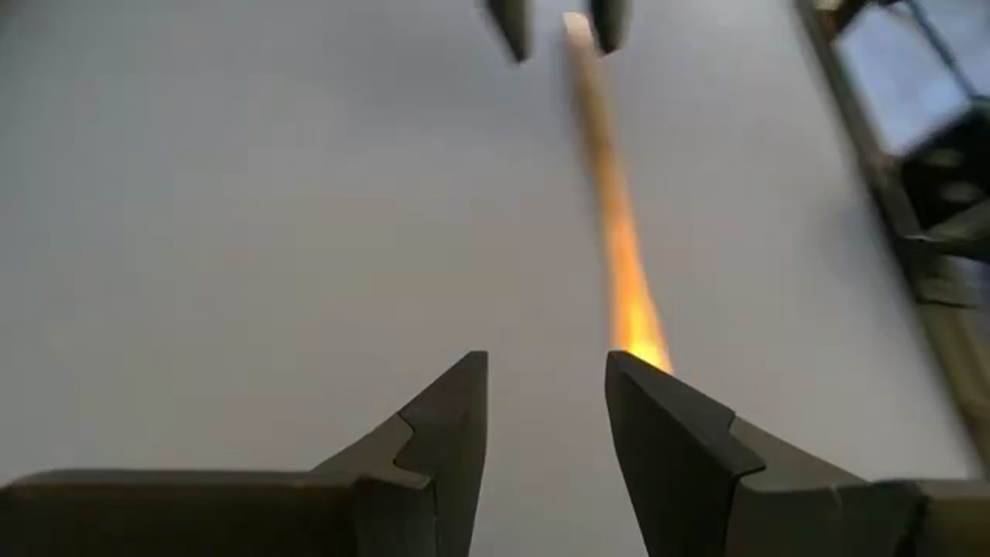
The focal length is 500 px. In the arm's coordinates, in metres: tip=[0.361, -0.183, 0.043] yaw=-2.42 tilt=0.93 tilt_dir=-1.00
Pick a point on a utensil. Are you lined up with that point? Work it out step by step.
Utensil: pixel (611, 232)
Spot straight below the gripper: (503, 430)
Error right in the picture ≈ 0.043 m
Error up in the picture ≈ 0.077 m
Picture right, in the arm's axes = (cos(yaw), sin(yaw)) = (cos(-2.42), sin(-2.42)) = (-0.751, -0.661)
Picture up, in the arm's axes = (-sin(yaw), cos(yaw)) = (0.661, -0.751)
Move = error right · picture right + error up · picture up = 0.043 · (-0.751, -0.661) + 0.077 · (0.661, -0.751) = (0.019, -0.086) m
New position = tip + move = (0.361, -0.183) + (0.019, -0.086) = (0.380, -0.269) m
Distance to move = √(0.019² + (-0.086)²) = 0.088 m
Lined up (within 0.02 m)? 0.088 ≥ 0.02, so no
